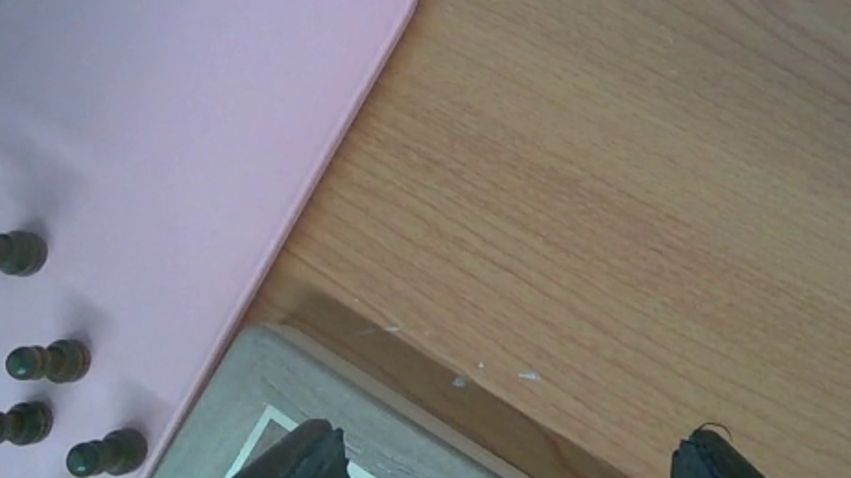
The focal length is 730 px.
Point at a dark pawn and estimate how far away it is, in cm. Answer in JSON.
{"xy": [122, 451], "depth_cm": 25.2}
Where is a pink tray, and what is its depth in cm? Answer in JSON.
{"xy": [163, 17], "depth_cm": 29.0}
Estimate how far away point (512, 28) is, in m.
0.273
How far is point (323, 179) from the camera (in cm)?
27.2
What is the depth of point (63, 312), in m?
0.274
